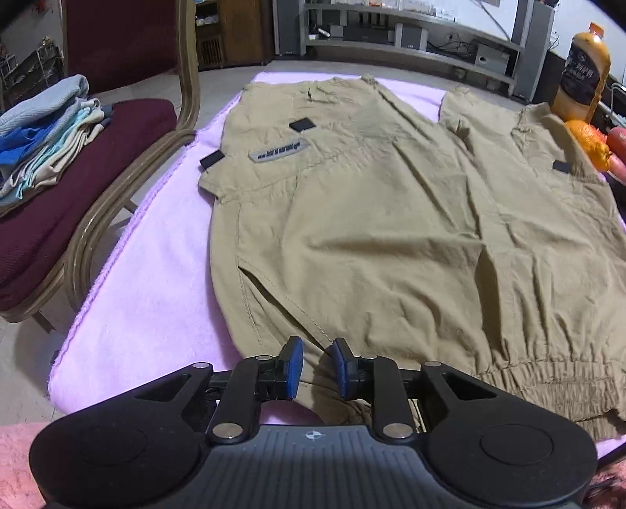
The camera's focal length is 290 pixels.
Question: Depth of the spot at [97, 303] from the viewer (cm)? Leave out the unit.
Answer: 19

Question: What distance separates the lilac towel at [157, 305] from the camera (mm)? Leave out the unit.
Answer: 197

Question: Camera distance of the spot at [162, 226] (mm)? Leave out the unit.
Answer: 244

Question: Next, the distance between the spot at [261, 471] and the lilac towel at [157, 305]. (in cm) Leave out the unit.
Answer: 18

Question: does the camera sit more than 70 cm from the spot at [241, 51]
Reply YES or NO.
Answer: YES

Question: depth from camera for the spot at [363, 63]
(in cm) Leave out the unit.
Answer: 179

